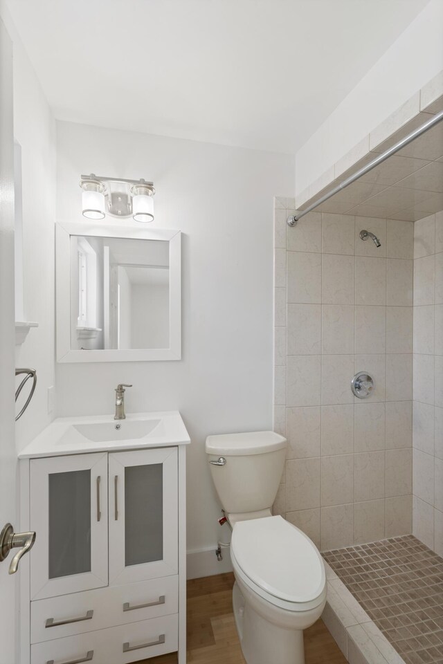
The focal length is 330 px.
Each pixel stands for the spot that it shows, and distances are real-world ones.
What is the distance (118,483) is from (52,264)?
3.58ft

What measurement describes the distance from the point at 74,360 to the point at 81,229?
0.67 meters

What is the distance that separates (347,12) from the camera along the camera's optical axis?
3.72 feet

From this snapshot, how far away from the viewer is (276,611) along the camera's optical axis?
112cm

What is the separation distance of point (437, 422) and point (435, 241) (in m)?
1.08

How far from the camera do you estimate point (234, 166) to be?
191 cm

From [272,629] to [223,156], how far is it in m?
2.25

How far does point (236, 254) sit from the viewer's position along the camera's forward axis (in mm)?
1906

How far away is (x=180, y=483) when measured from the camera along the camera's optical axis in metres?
1.38

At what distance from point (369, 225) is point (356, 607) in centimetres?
203

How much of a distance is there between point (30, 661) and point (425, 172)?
256 centimetres

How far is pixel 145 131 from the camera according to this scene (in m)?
1.78

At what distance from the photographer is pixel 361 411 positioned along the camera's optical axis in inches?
80.7

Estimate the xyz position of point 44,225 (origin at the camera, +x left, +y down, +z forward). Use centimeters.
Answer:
(82, -49, 153)

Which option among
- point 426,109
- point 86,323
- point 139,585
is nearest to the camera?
point 426,109

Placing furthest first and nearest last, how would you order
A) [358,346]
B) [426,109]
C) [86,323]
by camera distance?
[358,346]
[86,323]
[426,109]

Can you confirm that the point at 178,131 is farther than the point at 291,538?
Yes

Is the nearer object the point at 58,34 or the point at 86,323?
the point at 58,34

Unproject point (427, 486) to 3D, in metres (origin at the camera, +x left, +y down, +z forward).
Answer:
(-1.26, 0.95, 2.04)

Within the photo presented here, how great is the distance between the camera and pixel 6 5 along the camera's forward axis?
111 centimetres

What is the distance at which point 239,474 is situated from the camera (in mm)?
1647

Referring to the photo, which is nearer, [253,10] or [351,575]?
[253,10]

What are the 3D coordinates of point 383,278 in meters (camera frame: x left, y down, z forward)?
(-1.02, -0.34, 2.08)
